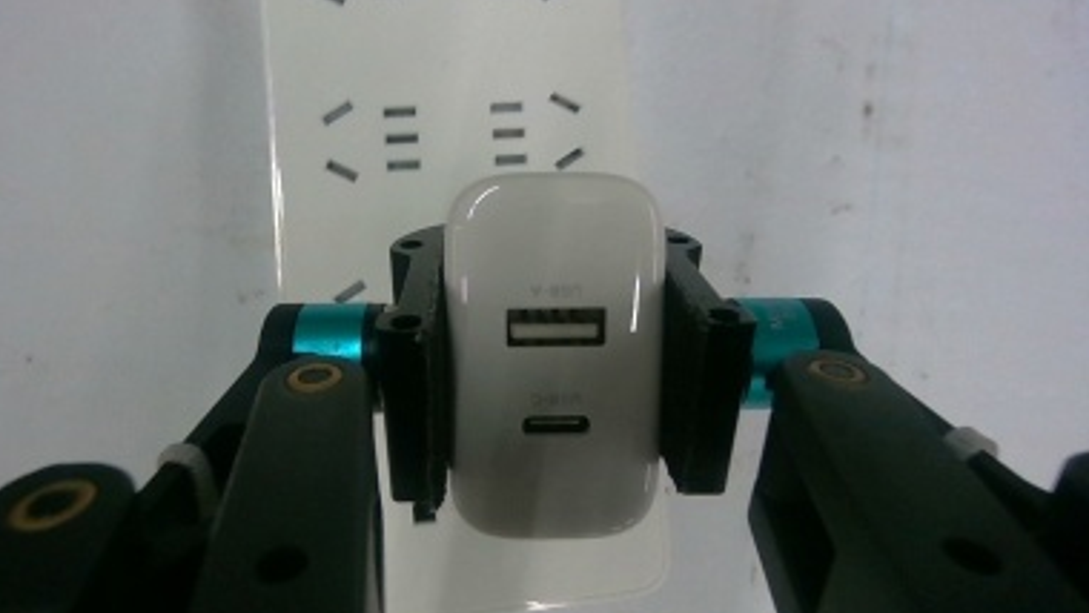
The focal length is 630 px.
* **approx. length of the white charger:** 5.7 centimetres.
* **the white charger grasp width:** 3.1 centimetres.
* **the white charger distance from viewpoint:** 9.4 centimetres.
